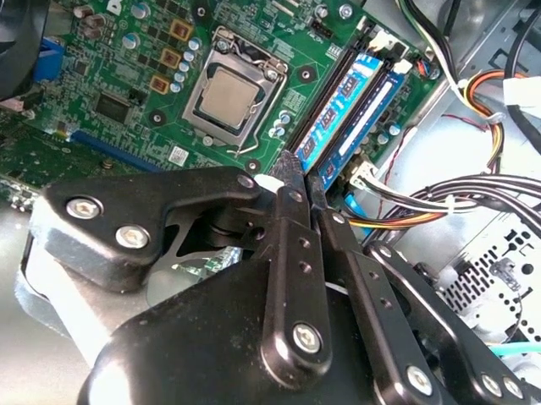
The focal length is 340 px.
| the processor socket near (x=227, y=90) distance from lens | 21.7 cm |
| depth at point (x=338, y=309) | 8.8 cm |
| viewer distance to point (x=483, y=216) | 29.6 cm |
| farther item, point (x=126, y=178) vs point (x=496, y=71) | Point (x=496, y=71) |
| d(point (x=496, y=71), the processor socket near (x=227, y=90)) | 16.1 cm |
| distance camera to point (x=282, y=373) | 6.2 cm |
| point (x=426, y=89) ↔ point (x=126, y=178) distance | 21.1 cm |
